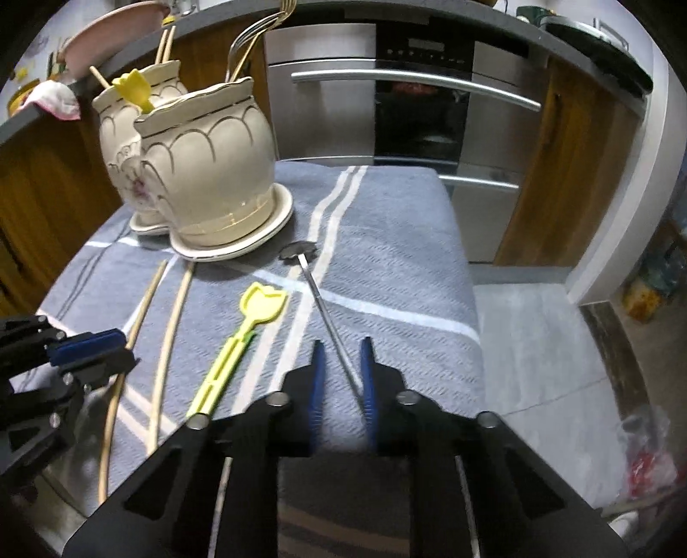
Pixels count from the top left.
pixel (427, 149) depth value (inches): 19.2
pixel (350, 274) ↔ pixel (436, 338) distance (inches): 2.6
sensor-to-pixel (357, 269) distance (inches): 6.7
measured depth of pixel (224, 171) (inches): 4.9
range to pixel (350, 274) (inches): 6.6
depth reading for pixel (317, 160) (inches): 20.2
camera range to pixel (540, 190) (inches): 20.7
